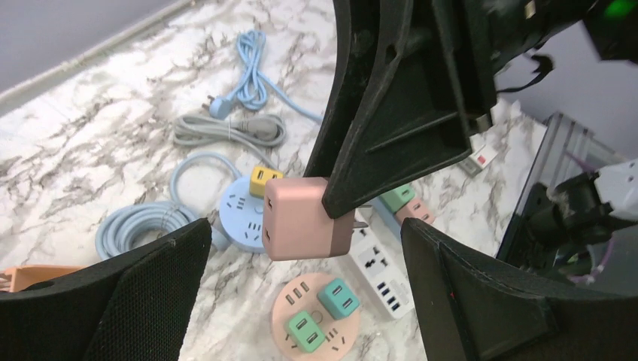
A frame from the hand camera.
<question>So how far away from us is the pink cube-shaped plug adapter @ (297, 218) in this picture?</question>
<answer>16.6 cm</answer>
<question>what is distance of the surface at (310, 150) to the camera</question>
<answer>53.4 cm</answer>
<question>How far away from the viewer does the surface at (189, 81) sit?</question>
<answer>54.7 cm</answer>
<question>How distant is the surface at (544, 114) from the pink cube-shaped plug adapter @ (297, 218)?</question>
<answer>76.4 cm</answer>
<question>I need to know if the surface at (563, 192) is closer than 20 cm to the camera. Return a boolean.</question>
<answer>False</answer>
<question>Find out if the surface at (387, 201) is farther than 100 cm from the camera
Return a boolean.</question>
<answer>False</answer>
